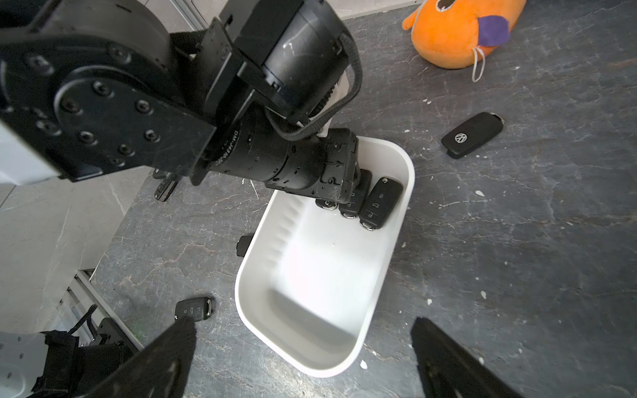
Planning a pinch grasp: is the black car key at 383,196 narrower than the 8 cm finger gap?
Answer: yep
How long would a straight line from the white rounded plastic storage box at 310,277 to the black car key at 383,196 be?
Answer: 14.0 cm
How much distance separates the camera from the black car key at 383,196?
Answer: 28.6 cm
